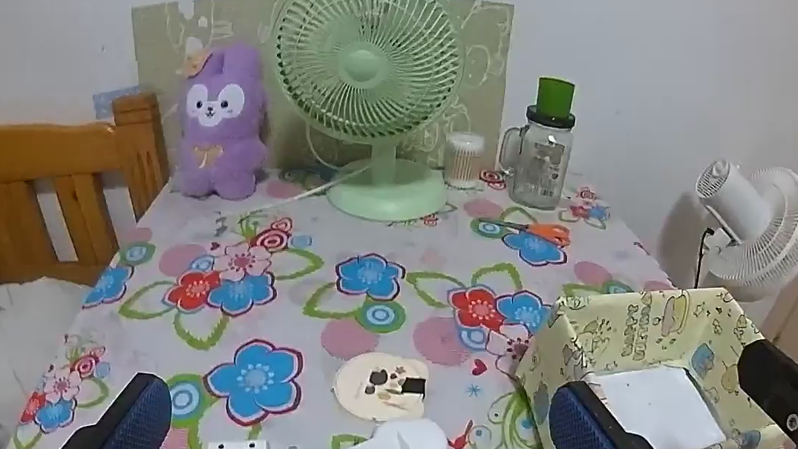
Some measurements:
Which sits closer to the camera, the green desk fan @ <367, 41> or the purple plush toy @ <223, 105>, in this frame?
green desk fan
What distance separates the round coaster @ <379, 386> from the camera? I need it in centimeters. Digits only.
36.2
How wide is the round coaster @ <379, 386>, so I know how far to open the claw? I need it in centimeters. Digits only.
7.4
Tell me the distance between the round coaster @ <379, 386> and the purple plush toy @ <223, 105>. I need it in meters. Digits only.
0.447
